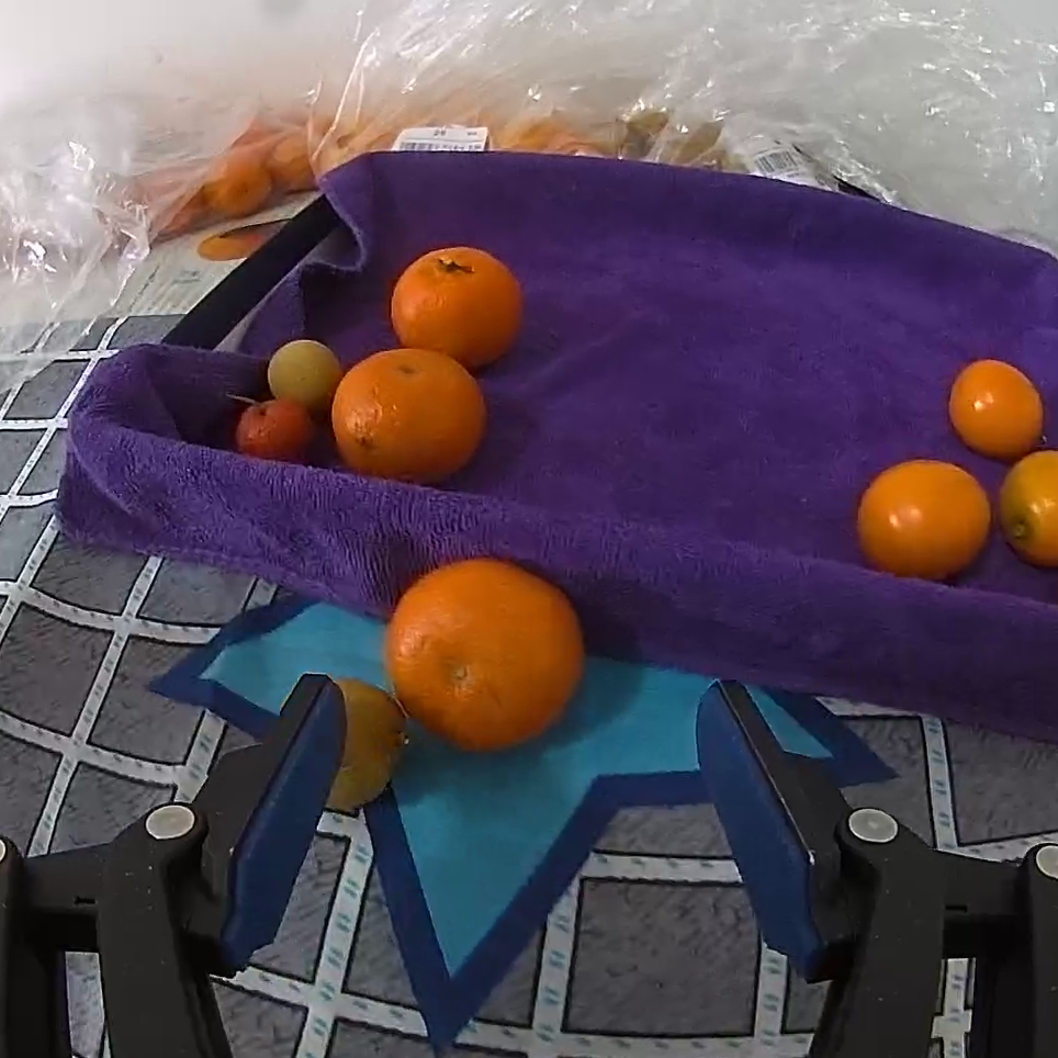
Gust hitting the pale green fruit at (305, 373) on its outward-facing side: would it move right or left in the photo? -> right
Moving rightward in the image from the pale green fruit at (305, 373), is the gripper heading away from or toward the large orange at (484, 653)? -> toward
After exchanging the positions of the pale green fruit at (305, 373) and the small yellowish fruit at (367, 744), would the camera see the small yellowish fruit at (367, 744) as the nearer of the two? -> no
